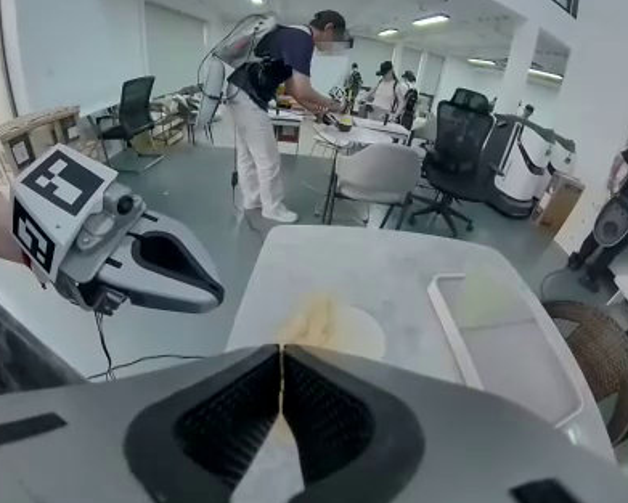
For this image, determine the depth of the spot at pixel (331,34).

~1.033 m

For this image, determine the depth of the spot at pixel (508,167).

~2.200 m

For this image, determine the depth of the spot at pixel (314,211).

~1.890 m

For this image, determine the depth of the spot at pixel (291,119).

~2.563 m

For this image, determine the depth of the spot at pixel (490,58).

~3.160 m

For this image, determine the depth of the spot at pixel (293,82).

~1.078 m

